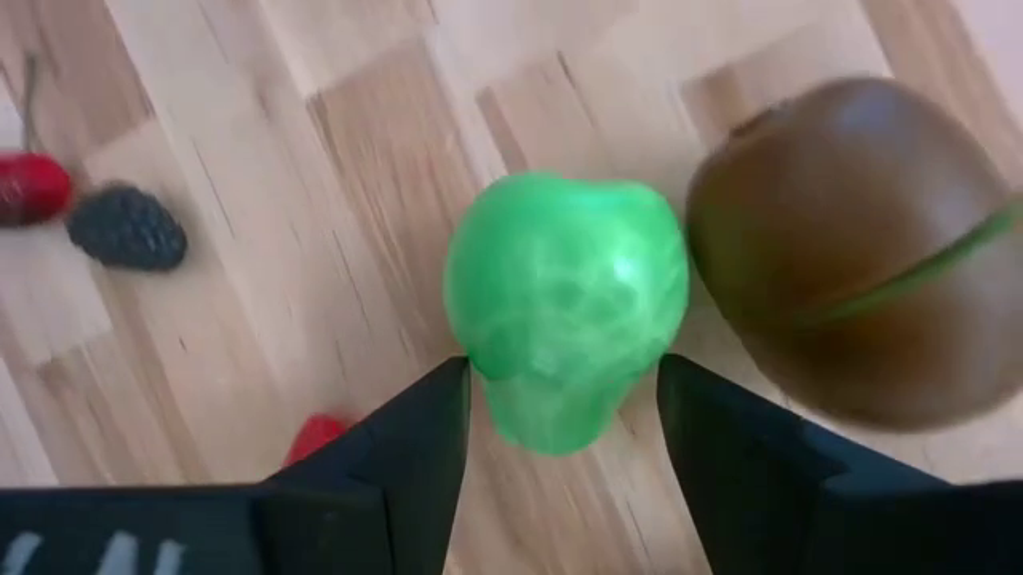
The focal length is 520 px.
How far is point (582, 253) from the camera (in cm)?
9.8
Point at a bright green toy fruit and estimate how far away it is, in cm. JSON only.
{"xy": [568, 304], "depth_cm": 10.0}
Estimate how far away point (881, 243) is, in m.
0.079
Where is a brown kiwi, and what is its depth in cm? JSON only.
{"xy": [855, 246], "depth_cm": 8.1}
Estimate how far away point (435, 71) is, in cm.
13.6
